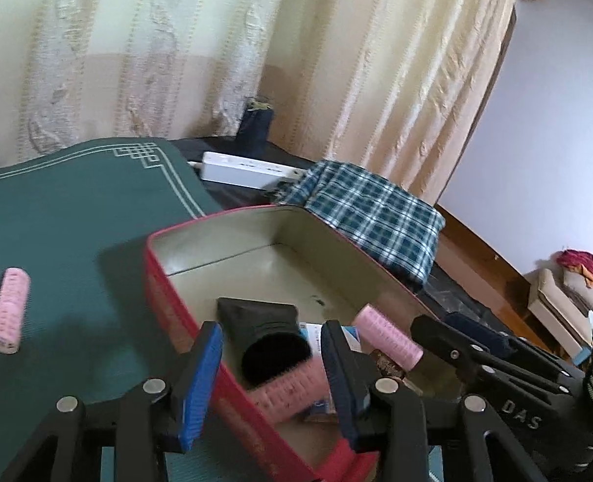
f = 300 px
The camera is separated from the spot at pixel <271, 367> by 0.19 m.
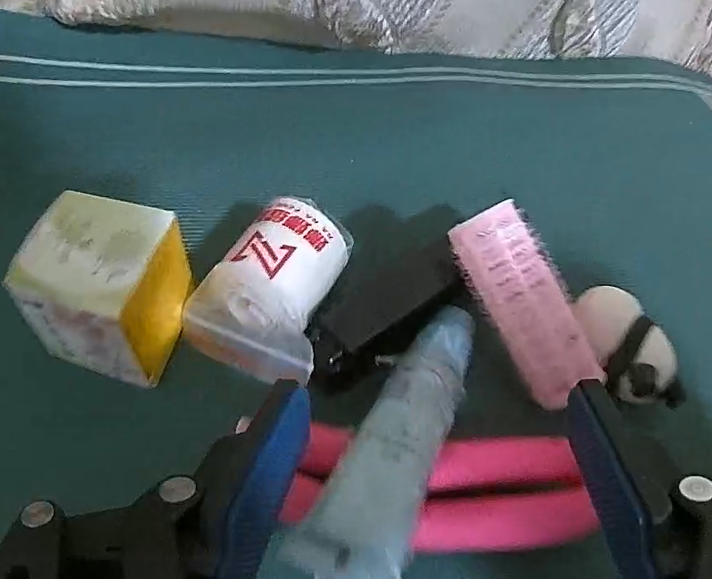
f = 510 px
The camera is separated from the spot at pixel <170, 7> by 0.26 m.
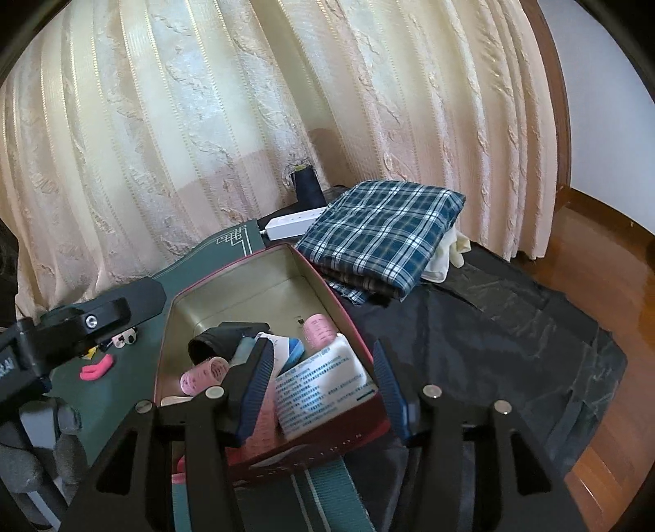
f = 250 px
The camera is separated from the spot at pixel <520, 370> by 0.15 m.
